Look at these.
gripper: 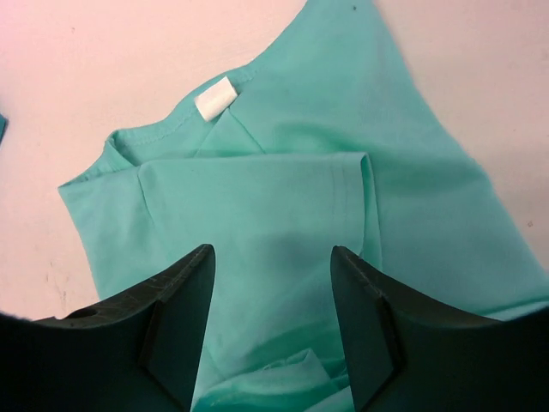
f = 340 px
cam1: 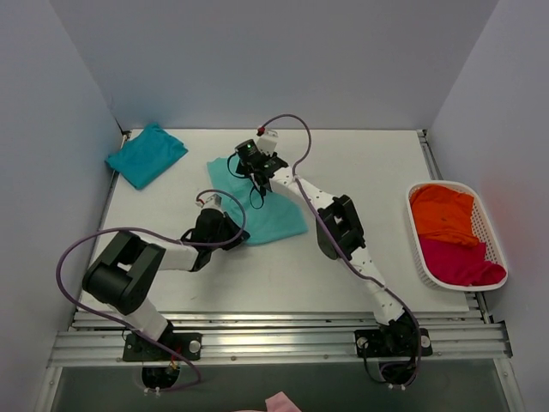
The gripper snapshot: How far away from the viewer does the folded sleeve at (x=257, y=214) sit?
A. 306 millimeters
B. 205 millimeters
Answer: B
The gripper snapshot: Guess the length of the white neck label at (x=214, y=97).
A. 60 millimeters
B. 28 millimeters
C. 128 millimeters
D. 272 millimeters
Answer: B
